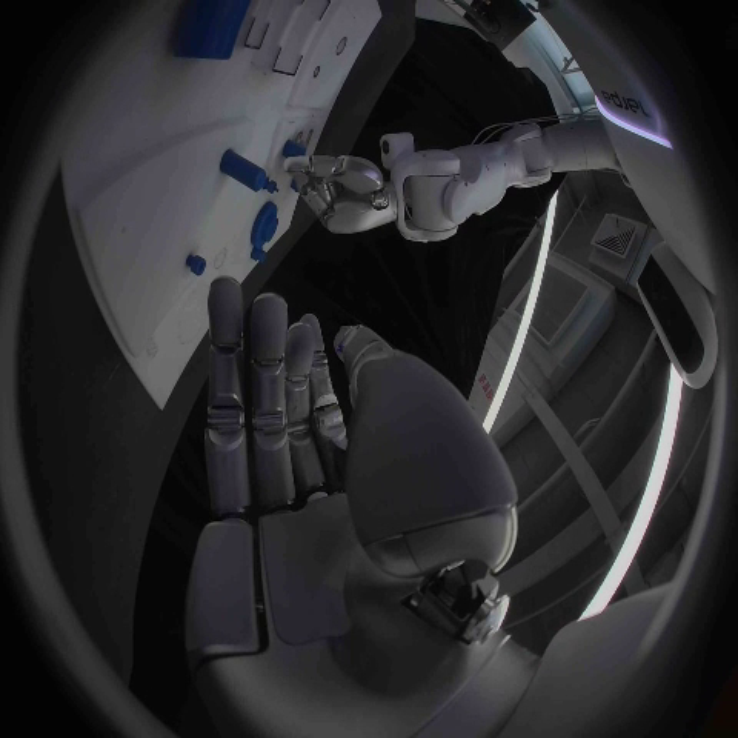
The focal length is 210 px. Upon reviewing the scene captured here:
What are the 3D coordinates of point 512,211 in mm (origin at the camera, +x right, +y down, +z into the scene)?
(887, -750, 899)

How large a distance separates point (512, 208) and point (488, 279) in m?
0.403

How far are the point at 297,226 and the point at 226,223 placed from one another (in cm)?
37.6

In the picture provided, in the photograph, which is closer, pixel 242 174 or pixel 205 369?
pixel 242 174

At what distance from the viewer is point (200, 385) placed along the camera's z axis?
299 mm

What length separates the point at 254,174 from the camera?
0.382ft

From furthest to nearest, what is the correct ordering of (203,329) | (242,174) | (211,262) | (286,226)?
(286,226)
(203,329)
(211,262)
(242,174)

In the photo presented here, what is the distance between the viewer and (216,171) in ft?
0.349

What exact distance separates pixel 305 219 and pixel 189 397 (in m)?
0.463

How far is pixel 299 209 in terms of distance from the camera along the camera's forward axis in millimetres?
419

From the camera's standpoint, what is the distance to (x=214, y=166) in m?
0.102

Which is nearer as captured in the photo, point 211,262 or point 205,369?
point 211,262

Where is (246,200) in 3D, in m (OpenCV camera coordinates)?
(-0.134, -0.157, 0.188)

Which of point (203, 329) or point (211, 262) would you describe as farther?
point (203, 329)

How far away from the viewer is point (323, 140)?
1.001 feet

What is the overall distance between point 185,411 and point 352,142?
718mm

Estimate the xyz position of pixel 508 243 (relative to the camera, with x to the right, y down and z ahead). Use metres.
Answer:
(0.911, -0.633, 1.021)

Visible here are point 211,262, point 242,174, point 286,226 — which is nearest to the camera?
point 242,174

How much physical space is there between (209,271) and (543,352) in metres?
2.604

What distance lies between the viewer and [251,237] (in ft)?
0.832

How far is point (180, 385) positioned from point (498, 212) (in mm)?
1416

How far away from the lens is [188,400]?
0.869 feet

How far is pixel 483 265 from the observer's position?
3.232 feet
